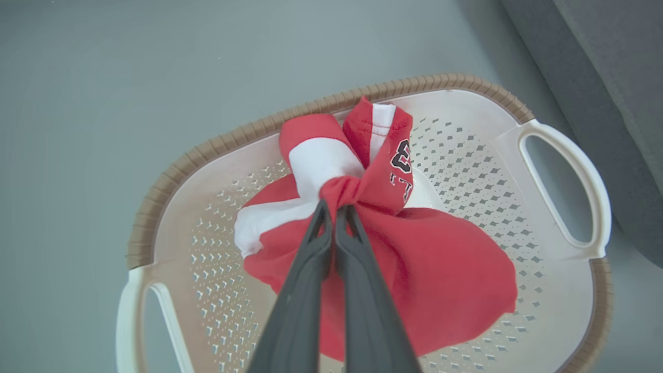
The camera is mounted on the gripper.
Operator: In terms of distance from the camera, does point (471, 148) exceed the basket at pixel (207, 150)?
[a] Yes
[b] No
Robot: a
Operator: Roughly how much farther back than point (457, 125) is point (409, 24)?
[a] 9.0in
[b] 5.5in
Robot: b
Operator: Please tell me the depth of point (428, 119) as seen from the camera.
[a] 17.7in
[b] 5.4in
[c] 9.8in
[d] 3.0in
Robot: c
Operator: What's the range from the camera to point (545, 23)?
[a] 19.8in
[b] 5.3in
[c] 8.2in
[d] 12.8in
Robot: d
Operator: At what distance from the camera does point (264, 84) appear?
[a] 7.6in
[b] 13.4in
[c] 23.7in
[d] 42.0in
Robot: b
Operator: What depth does the camera see point (96, 31) at?
[a] 1.6in
[b] 3.2in
[c] 6.3in
[d] 12.3in
Robot: d
Operator: I need the actual distance from the basket at pixel (207, 150) to point (428, 119), not the on-screen one.
[a] 26.8in
[b] 7.9in
[c] 17.9in
[d] 11.9in
Robot: b
